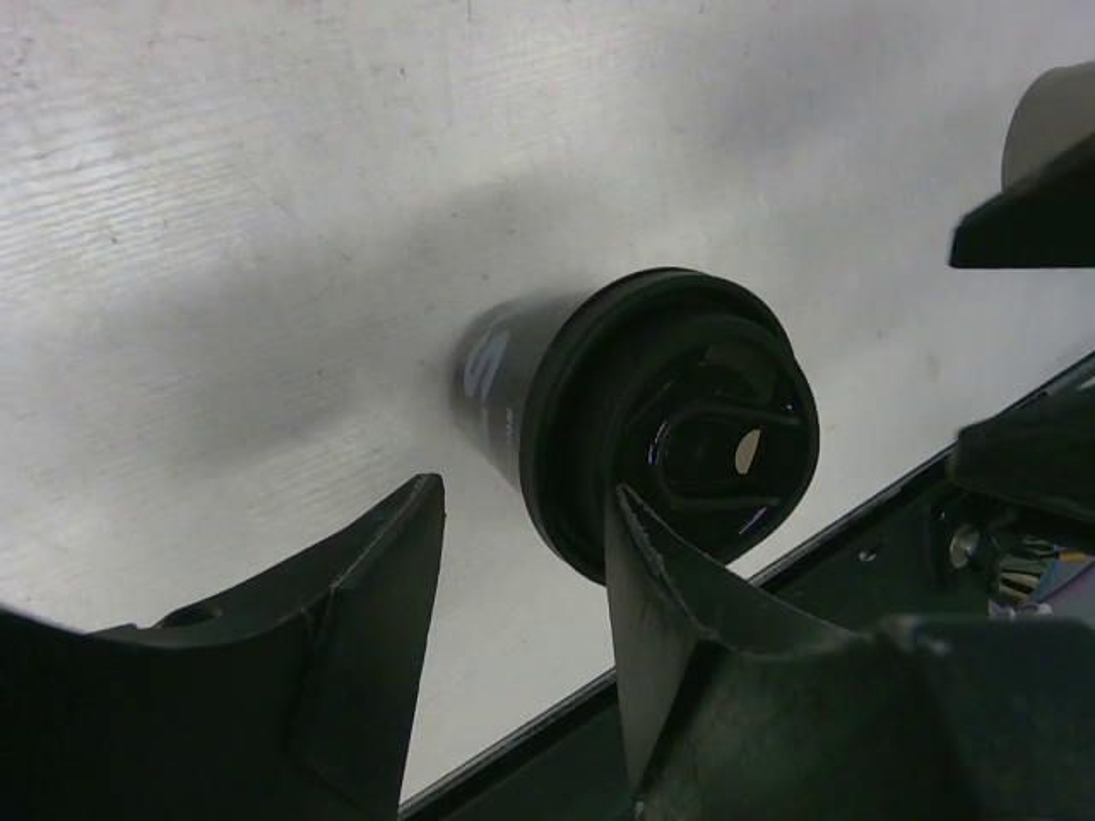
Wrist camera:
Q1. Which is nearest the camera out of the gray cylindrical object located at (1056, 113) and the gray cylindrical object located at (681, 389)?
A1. The gray cylindrical object located at (681, 389)

